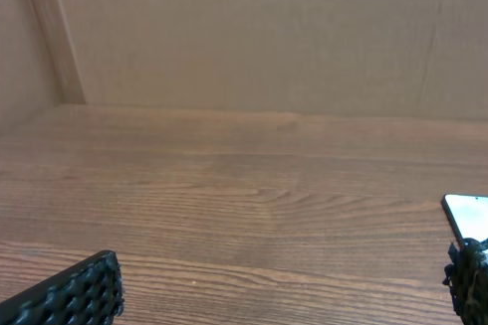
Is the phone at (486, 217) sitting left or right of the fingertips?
Right.
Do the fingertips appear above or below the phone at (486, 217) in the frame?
Below.
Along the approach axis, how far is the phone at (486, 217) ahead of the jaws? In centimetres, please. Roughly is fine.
21 centimeters.
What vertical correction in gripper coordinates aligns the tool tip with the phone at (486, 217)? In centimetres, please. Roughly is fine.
Down 14 centimeters.
